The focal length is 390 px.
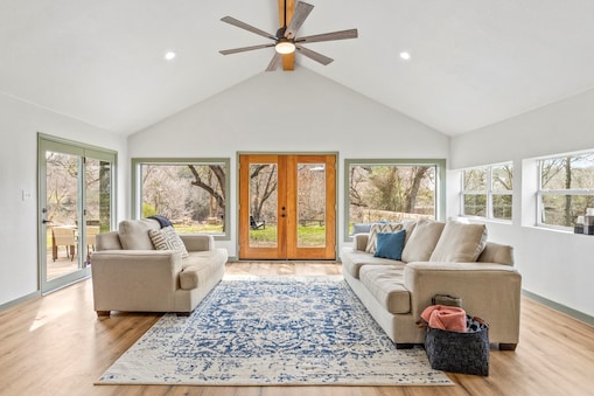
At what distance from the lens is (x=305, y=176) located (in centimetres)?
715

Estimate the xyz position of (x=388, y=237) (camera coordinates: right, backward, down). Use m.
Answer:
(1.10, -4.80, 0.48)

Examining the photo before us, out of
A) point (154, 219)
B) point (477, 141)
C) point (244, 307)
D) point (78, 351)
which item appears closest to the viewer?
point (78, 351)

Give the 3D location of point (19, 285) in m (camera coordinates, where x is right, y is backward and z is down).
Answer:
(-3.08, -4.27, 0.97)

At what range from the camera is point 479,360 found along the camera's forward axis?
2.65 meters

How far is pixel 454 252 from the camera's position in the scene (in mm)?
3513

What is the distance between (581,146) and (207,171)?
18.1ft

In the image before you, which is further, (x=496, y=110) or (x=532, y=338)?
(x=496, y=110)

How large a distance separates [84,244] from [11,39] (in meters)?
3.17

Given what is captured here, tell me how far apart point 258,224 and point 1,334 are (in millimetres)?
4339

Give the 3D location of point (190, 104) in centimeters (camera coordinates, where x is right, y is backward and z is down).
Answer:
(-190, -692, -167)

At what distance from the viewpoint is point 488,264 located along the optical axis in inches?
128

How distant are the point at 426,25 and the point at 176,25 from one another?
8.69 ft

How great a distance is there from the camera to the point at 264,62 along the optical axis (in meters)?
6.41

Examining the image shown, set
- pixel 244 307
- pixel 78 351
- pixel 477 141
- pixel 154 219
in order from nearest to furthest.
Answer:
1. pixel 78 351
2. pixel 244 307
3. pixel 154 219
4. pixel 477 141

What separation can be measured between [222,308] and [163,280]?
685 mm

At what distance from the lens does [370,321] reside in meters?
3.69

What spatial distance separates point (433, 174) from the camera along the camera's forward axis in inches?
285

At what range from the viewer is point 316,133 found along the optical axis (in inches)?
277

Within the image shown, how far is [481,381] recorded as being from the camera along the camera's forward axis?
257 cm

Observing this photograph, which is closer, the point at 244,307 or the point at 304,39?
the point at 304,39

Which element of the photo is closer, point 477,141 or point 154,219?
point 154,219

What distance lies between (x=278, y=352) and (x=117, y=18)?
333 cm
